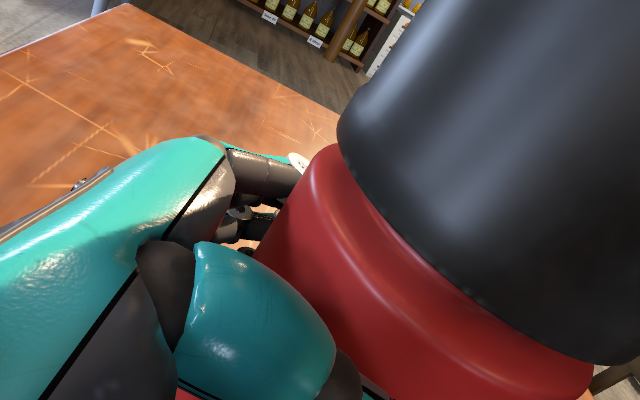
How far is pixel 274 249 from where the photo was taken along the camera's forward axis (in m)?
0.091

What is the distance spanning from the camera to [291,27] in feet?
13.298

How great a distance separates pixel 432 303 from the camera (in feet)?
0.232

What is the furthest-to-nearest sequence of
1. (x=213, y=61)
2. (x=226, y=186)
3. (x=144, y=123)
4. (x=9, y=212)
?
(x=213, y=61)
(x=144, y=123)
(x=9, y=212)
(x=226, y=186)

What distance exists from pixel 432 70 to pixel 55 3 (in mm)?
2741

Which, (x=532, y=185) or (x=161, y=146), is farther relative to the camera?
(x=161, y=146)

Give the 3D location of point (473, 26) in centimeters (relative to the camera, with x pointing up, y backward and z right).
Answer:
(2.5, -6.0, 2.2)

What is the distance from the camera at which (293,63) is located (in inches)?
139.46

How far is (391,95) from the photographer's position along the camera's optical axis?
2.82 inches

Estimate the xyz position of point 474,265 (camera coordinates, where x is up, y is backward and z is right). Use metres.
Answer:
(-0.009, -0.060, 0.022)

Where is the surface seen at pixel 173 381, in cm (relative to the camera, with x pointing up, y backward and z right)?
(-2.3, -5.5, -1.9)

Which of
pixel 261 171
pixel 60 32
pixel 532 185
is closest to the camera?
pixel 532 185

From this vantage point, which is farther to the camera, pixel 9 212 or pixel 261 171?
pixel 9 212

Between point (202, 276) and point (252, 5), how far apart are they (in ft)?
14.075

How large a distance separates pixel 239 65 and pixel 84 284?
2.243 ft

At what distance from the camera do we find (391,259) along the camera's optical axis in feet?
0.244

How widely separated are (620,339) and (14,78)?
0.463m

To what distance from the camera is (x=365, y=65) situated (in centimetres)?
466.2

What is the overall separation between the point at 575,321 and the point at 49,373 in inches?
2.55

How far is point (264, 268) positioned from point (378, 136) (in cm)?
2.8

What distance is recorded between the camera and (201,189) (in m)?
0.073

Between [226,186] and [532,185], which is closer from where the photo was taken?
[532,185]

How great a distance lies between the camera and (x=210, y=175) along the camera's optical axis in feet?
0.252
